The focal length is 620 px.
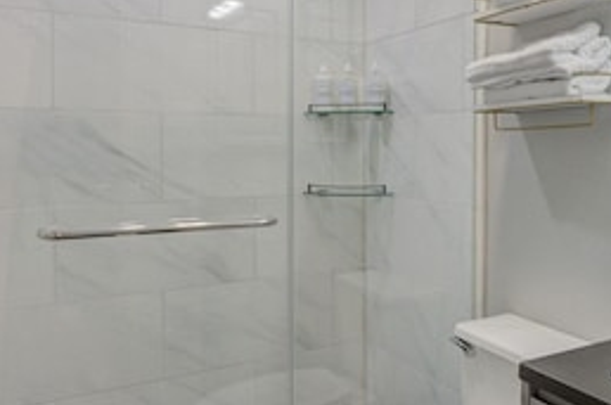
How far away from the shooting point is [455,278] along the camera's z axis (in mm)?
1982

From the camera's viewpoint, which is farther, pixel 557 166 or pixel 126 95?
pixel 126 95

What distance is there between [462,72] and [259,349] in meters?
1.21

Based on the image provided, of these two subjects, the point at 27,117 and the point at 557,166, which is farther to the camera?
the point at 27,117

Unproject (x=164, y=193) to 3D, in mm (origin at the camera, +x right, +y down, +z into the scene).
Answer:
(-424, -43, 2259)

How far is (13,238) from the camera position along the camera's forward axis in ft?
7.28

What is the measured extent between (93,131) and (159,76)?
0.86ft

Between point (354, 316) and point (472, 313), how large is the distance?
0.61 metres

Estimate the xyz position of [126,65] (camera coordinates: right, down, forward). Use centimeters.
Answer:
(-54, -45, 220)

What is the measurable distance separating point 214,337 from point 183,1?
1.16 metres

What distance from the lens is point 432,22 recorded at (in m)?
2.02

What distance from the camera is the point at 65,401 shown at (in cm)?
231

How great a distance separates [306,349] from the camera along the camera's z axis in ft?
7.75

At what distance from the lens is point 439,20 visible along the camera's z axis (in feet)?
6.51

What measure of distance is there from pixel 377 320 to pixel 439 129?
2.59 feet

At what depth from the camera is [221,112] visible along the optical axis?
227cm

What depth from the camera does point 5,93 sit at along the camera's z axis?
2.17 metres

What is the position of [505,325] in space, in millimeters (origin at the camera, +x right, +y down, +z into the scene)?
(545, 332, 1625)

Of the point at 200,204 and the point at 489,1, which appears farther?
the point at 200,204

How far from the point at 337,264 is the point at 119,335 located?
0.74 metres

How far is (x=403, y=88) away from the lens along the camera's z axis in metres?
2.20
